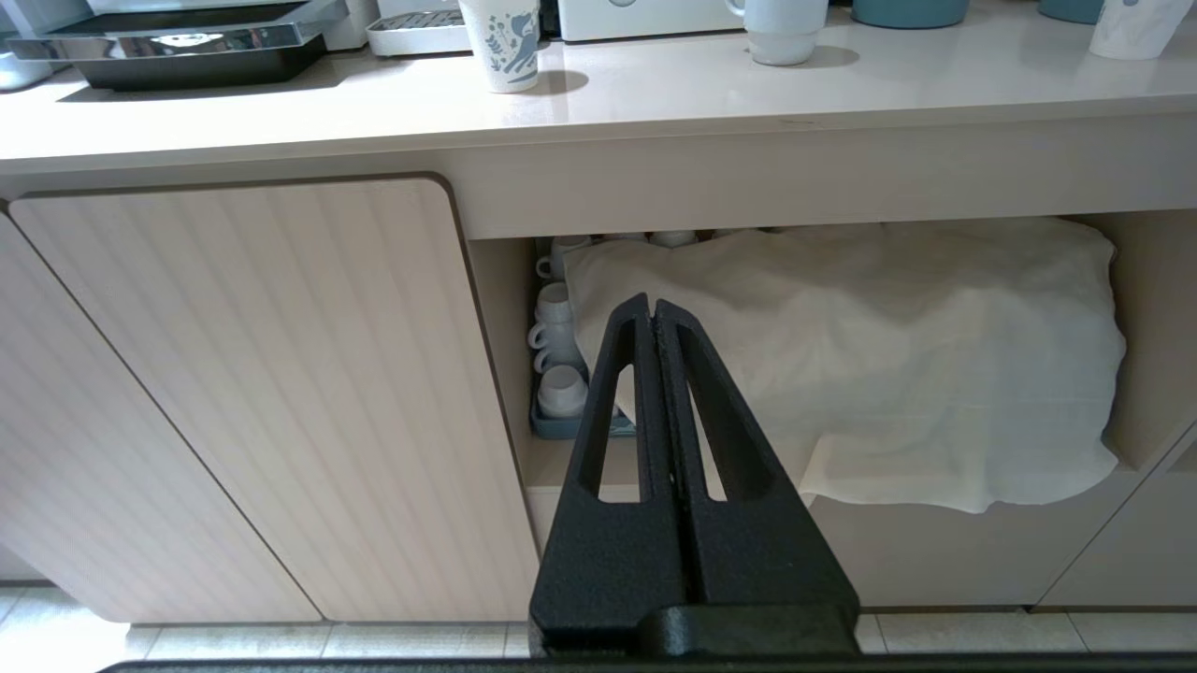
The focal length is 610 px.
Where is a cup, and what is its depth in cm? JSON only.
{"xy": [500, 62], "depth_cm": 54.3}
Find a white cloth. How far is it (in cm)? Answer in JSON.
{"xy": [916, 337], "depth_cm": 75.2}
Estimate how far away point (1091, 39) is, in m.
0.59
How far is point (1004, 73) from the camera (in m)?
0.53
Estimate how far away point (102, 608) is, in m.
1.07
